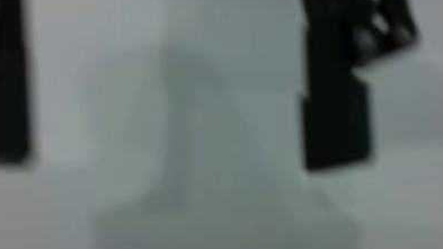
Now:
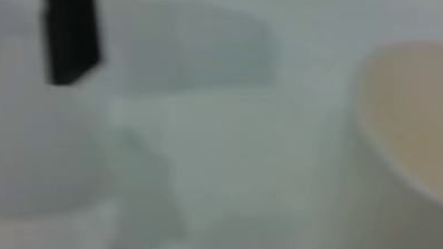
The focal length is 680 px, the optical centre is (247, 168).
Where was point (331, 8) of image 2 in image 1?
out of view
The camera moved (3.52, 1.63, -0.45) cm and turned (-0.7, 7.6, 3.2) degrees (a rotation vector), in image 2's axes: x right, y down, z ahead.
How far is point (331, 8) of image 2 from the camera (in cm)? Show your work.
Match in image 1: out of view, so can't triangulate
Depth ≈ 39.4 cm
